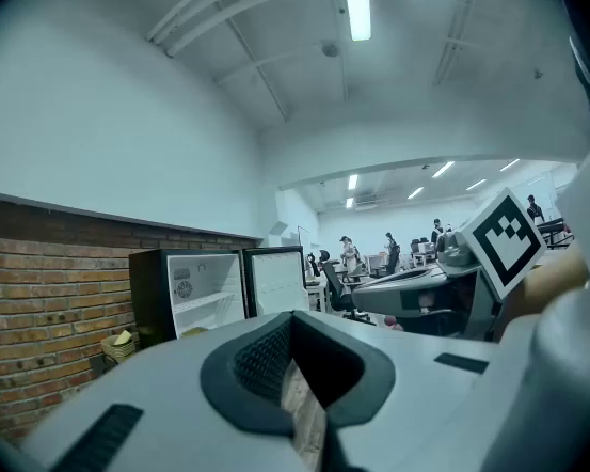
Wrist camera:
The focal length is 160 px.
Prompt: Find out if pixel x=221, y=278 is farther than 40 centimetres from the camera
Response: Yes.

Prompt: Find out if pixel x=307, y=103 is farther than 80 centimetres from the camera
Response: Yes.

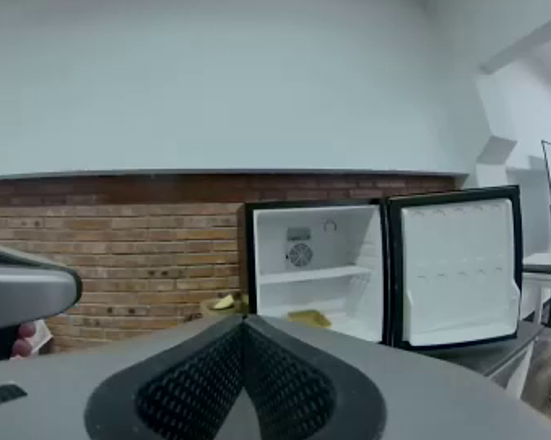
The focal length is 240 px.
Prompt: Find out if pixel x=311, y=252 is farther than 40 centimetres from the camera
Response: Yes.

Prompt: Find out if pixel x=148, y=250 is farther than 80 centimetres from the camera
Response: Yes.

